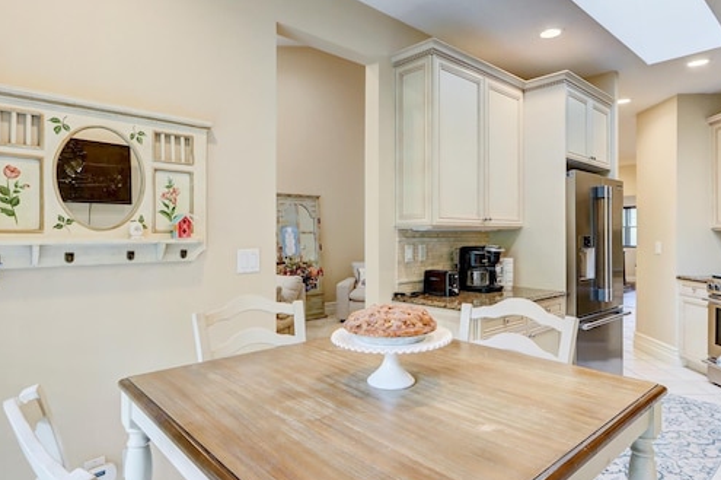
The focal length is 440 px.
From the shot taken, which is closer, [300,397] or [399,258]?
[300,397]

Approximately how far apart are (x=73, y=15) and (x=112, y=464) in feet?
5.89

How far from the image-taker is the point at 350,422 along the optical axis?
106cm

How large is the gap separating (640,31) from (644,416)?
2.96 m

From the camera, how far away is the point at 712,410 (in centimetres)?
310

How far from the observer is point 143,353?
76.6 inches

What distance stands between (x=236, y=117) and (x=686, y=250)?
4.41m

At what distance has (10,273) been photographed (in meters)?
1.66

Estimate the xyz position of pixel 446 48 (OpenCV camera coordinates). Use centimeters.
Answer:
(55, -122, 274)

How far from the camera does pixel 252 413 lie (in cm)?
112

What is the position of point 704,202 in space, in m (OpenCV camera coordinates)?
(3.44, -0.38, 4.15)

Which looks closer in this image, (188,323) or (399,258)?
(188,323)

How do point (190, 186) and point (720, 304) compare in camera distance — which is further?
point (720, 304)

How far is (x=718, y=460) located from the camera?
2435mm

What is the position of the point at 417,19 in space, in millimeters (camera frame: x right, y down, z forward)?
(390, -1492, 2910)

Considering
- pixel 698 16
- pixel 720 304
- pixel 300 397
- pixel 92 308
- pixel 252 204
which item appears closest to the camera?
pixel 300 397

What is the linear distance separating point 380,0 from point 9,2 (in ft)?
6.04

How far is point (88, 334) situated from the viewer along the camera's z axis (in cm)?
182

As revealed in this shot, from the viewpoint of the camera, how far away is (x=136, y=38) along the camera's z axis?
1.91 m

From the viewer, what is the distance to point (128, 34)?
74.5 inches

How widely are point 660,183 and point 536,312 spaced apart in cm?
385

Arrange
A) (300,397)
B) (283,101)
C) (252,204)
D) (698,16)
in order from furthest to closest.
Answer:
(283,101) → (698,16) → (252,204) → (300,397)

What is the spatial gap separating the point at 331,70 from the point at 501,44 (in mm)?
4381
